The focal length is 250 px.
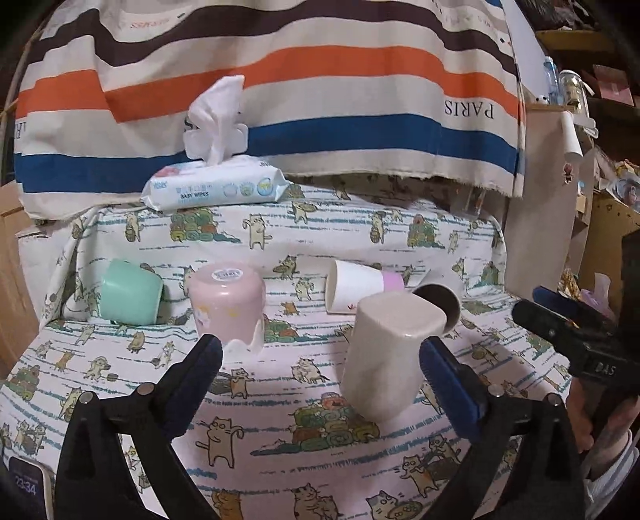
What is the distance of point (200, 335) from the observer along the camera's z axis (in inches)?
9.55

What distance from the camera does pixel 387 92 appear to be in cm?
33.2

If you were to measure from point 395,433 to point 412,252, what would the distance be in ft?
1.103

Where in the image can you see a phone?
(28, 488)

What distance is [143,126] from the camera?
0.892 feet

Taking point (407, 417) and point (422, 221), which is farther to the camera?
point (422, 221)

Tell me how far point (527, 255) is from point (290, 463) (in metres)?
0.641

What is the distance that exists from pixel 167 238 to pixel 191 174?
0.103 m

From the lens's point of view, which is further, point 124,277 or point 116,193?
point 116,193

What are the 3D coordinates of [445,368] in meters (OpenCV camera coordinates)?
(0.051, 0.041, 0.084)

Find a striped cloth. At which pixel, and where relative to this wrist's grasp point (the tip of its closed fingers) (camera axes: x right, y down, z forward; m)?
[320,80], offset (0.003, -0.351, 0.198)

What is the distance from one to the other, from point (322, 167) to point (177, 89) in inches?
11.63

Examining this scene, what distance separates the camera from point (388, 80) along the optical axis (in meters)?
0.320

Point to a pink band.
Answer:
(393, 281)

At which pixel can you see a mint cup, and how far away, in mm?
(130, 291), 263 mm

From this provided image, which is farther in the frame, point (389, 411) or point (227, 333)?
point (227, 333)

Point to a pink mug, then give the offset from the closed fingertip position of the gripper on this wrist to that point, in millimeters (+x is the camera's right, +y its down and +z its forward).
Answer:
(225, 303), offset (-90, 1, 95)

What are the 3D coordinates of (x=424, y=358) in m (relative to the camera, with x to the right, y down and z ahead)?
(0.051, 0.044, 0.105)

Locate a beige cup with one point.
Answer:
[390, 352]

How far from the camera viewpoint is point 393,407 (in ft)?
0.602

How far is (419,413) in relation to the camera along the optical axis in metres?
0.195

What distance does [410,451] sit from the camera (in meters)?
0.155

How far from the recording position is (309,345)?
0.967 ft
